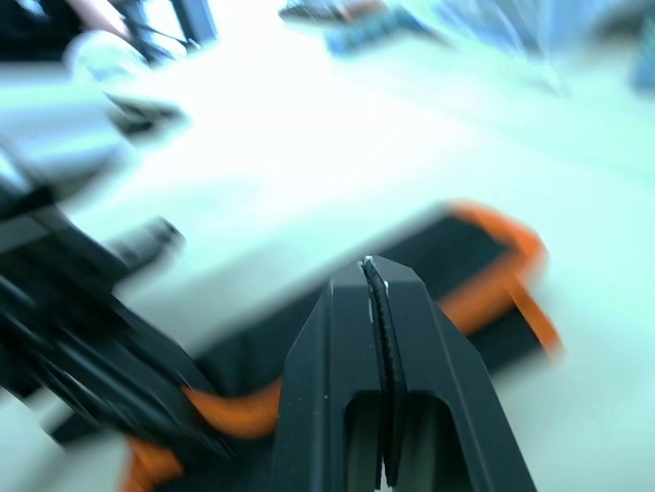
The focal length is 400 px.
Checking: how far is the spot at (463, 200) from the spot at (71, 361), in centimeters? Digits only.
20.0
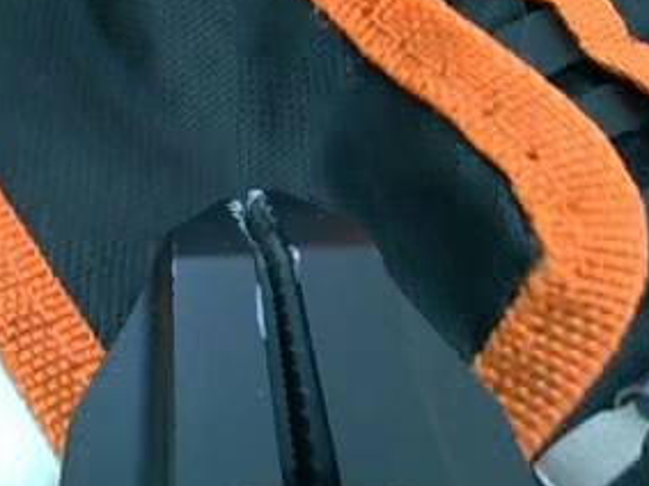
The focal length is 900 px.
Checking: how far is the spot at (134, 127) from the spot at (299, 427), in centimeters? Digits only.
5.5
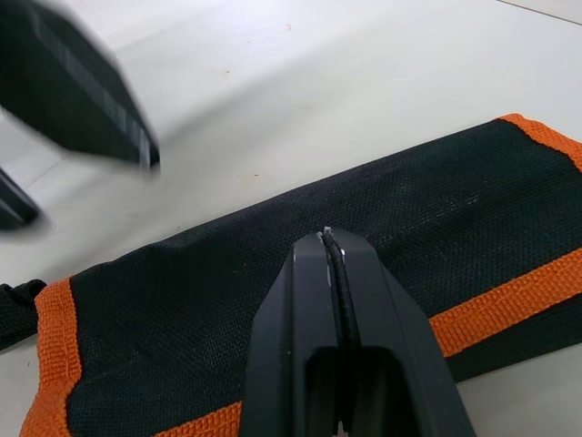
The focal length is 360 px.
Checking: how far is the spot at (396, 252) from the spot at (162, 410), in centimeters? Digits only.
7.4
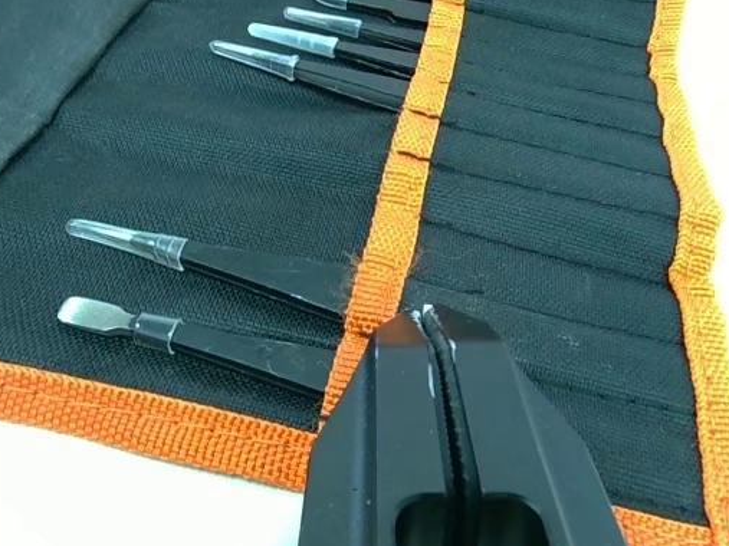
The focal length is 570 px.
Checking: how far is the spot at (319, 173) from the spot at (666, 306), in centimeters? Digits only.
7.9
